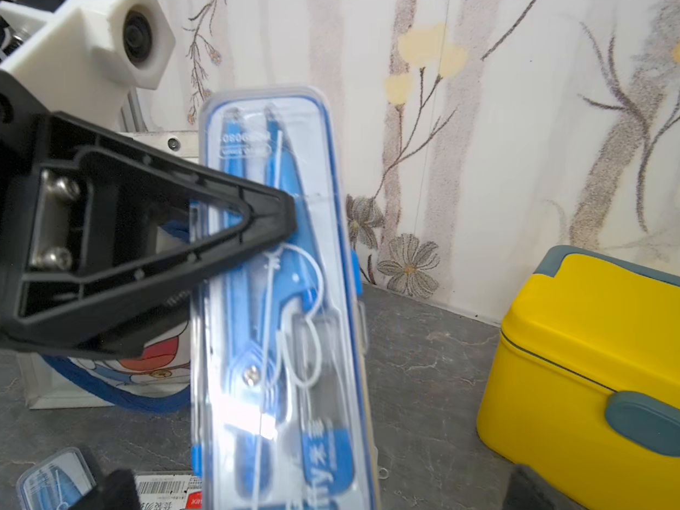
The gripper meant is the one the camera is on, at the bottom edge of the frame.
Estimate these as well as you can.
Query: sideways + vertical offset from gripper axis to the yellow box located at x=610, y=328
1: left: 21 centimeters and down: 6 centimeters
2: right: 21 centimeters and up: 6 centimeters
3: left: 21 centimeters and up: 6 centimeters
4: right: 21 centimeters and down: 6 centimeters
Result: 4: right: 21 centimeters and down: 6 centimeters
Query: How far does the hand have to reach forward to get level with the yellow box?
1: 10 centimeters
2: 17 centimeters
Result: 2: 17 centimeters
